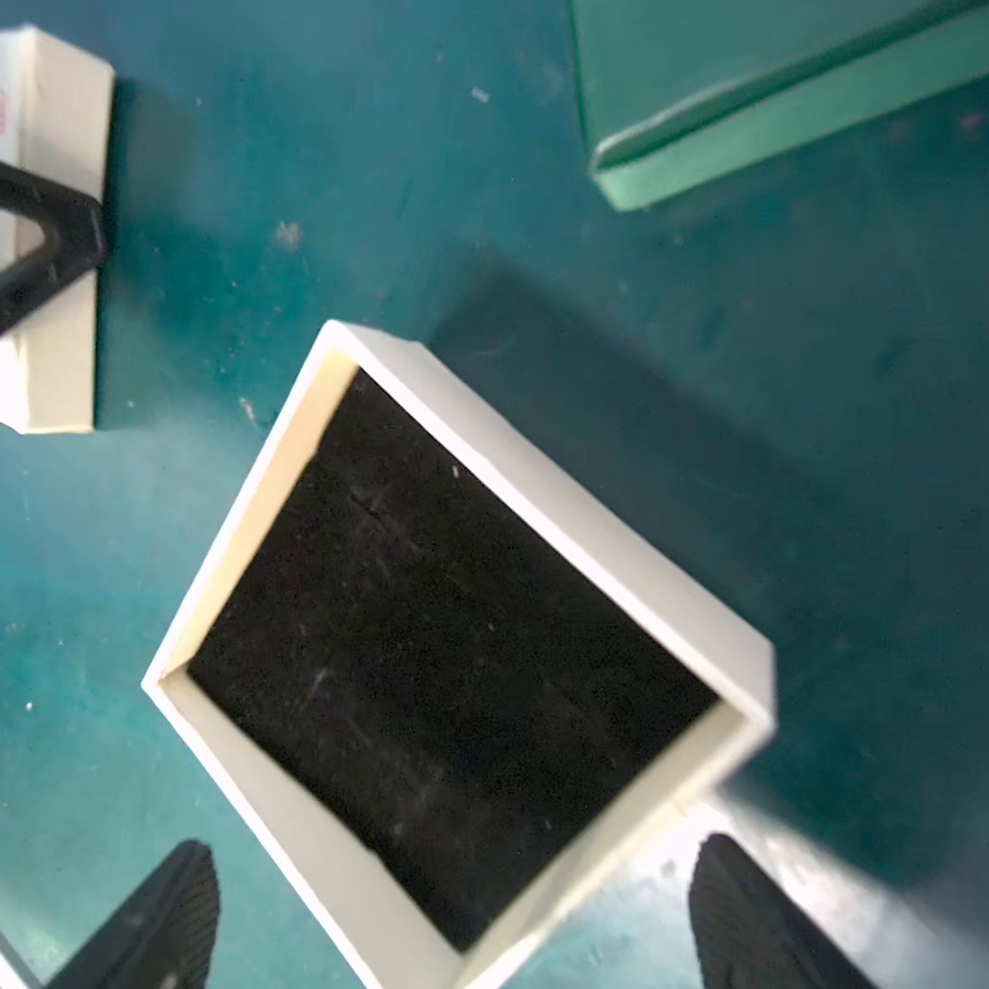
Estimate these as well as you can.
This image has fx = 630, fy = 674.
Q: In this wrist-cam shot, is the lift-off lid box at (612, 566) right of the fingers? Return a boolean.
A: True
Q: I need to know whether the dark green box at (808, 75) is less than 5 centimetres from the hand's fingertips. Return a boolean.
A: False
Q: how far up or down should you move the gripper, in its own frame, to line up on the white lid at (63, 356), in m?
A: Move the gripper 0.052 metres up.
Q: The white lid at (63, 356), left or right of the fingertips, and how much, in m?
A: Just about 0.101 metres left.
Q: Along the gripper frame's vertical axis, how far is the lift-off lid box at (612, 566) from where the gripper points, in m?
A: Move 0.041 metres up.
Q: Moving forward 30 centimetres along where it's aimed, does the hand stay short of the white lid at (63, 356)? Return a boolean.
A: False
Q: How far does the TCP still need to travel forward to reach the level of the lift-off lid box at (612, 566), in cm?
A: About 2.2 centimetres.
